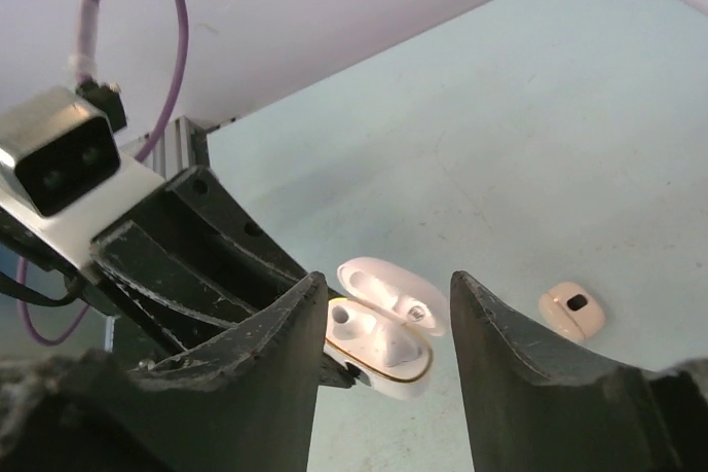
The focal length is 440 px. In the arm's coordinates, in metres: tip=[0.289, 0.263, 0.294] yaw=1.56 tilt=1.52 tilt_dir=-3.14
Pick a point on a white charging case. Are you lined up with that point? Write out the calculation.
White charging case: pixel (393, 312)
Spot straight below the gripper: (411, 323)
Gap right in the image ≈ -0.007 m
Gap up in the image ≈ 0.005 m
Image right, in the arm's axes = (cos(yaw), sin(yaw)) = (cos(1.56), sin(1.56)) = (0.011, 1.000)
Image up, in the arm's axes = (-sin(yaw), cos(yaw)) = (-1.000, 0.011)
Move = gap right × image right + gap up × image up = -0.007 × (0.011, 1.000) + 0.005 × (-1.000, 0.011) = (-0.005, -0.007) m
New position = tip + move = (0.289, 0.263) + (-0.005, -0.007) = (0.284, 0.256) m
Distance to move = √((-0.005)² + (-0.007)²) = 0.009 m
Lined up (within 0.02 m)? 0.009 < 0.02, so yes
